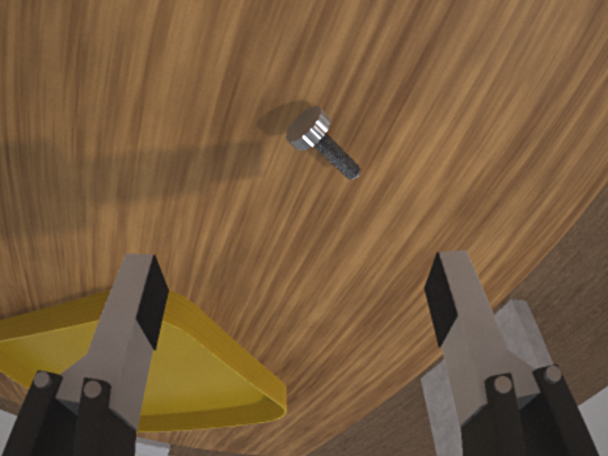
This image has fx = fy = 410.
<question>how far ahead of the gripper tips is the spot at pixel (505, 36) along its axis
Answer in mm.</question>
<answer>around 76mm</answer>
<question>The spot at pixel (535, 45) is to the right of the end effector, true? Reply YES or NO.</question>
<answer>YES</answer>
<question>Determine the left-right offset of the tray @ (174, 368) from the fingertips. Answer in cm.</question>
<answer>left by 10.3cm</answer>
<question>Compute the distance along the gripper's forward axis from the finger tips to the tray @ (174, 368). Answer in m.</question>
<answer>around 0.062m</answer>
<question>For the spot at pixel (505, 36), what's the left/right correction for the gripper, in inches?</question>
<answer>right by 3.5in</answer>
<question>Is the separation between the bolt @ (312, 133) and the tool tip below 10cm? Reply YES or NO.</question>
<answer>YES</answer>
